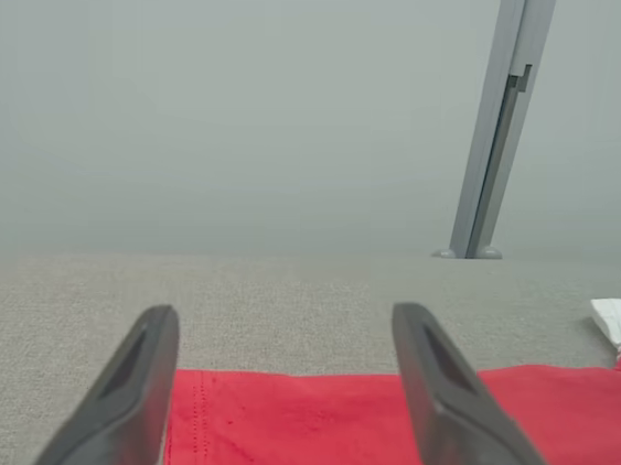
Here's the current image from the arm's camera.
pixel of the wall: (35, 79)
